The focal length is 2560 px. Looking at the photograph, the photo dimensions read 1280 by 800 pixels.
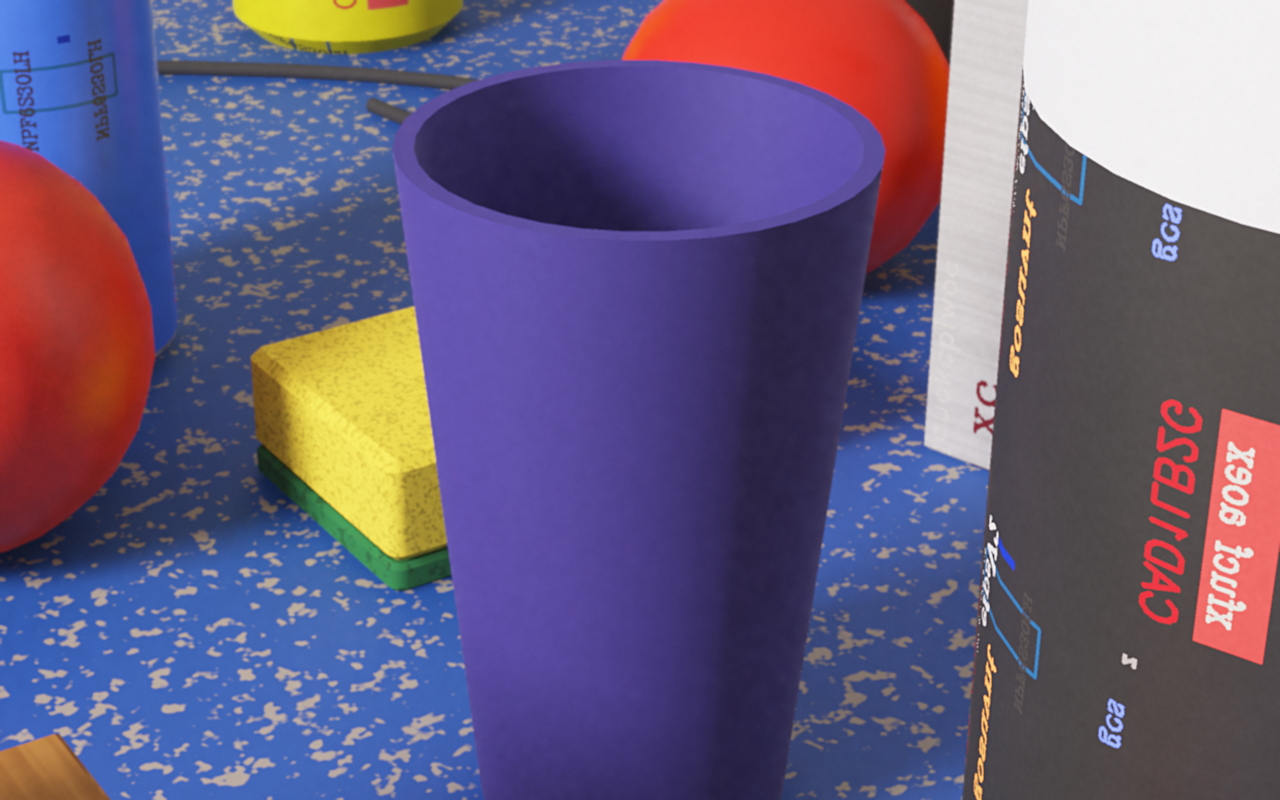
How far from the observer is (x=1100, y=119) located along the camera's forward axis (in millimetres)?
243

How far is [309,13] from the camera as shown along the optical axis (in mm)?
719

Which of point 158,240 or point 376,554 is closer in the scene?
point 376,554

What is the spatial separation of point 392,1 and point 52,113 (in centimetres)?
22.5

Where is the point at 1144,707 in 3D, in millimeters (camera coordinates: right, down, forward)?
(51, 31, 260)

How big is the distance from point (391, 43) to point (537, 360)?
1.295ft

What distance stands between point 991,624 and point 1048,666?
1.5 cm

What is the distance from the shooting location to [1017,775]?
0.924ft

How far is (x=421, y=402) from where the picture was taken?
0.48 metres

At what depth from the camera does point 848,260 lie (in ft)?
1.17

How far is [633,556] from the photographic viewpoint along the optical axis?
1.196 feet

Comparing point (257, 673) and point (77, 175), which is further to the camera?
point (77, 175)

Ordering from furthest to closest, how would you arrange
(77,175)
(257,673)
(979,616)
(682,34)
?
(682,34) > (77,175) > (257,673) > (979,616)

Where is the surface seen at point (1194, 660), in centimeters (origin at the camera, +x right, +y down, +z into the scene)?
(5.5, 2.6, 25.3)

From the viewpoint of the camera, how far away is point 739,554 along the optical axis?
1.211ft

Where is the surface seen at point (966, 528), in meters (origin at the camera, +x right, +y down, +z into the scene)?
(0.063, 0.025, 0.493)

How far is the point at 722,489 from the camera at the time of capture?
0.36m

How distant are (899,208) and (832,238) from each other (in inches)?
8.35

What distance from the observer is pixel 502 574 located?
0.38m

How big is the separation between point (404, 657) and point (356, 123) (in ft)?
0.86

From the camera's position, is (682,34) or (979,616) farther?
(682,34)

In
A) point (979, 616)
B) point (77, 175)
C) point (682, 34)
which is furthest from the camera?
point (682, 34)

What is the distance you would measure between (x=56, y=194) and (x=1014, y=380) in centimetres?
23.9
